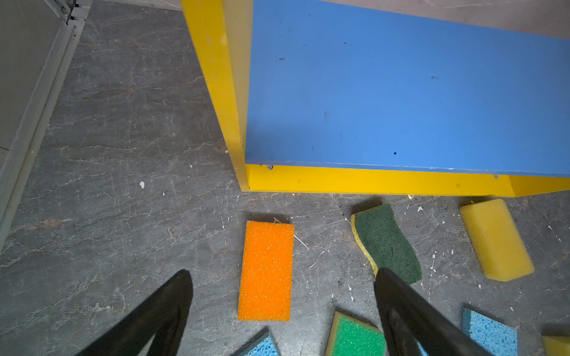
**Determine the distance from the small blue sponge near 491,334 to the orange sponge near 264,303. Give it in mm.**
336 mm.

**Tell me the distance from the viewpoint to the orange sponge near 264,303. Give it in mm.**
259 mm.

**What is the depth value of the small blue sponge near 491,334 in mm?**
291 mm.

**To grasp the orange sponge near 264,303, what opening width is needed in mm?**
67 mm.

